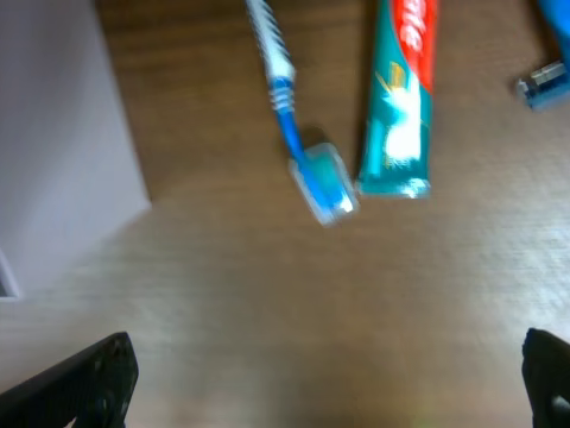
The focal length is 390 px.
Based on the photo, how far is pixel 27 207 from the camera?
0.513 ft

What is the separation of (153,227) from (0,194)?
0.099 metres

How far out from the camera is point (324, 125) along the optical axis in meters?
0.192

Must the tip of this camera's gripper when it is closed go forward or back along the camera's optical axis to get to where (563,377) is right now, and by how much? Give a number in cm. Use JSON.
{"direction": "back", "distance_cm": 2.5}

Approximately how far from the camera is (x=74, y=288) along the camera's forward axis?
0.279 meters

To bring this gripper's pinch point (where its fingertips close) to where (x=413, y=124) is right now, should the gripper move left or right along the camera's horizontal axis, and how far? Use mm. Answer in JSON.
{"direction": "right", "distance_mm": 49}

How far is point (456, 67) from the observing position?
0.167 m

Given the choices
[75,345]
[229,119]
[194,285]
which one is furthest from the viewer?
[75,345]

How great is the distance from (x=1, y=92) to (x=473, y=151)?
0.197 m

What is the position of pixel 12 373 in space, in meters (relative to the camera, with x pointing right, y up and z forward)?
(-0.223, -0.131, 0.335)

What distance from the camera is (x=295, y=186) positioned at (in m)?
0.209

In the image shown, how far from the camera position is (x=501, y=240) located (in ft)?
0.637

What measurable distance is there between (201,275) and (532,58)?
21.3 cm

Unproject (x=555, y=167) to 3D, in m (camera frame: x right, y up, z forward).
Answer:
(0.130, 0.023, 0.173)

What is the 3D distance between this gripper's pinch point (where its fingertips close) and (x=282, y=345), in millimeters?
172

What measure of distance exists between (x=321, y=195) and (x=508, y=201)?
0.095 metres

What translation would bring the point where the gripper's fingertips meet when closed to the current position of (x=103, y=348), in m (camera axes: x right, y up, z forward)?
(-0.049, 0.004, -0.004)

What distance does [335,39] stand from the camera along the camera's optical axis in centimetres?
17.5

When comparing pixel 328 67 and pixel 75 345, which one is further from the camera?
pixel 75 345

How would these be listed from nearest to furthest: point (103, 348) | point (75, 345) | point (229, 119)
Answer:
point (103, 348), point (229, 119), point (75, 345)

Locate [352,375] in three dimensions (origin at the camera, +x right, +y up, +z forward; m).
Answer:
(0.045, -0.108, 0.255)

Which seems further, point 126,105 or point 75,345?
point 75,345

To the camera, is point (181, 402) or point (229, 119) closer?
point (229, 119)

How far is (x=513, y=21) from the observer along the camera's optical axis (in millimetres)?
155

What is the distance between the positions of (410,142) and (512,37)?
0.062 meters

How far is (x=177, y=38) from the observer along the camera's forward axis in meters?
0.192

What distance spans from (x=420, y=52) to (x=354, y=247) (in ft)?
0.351
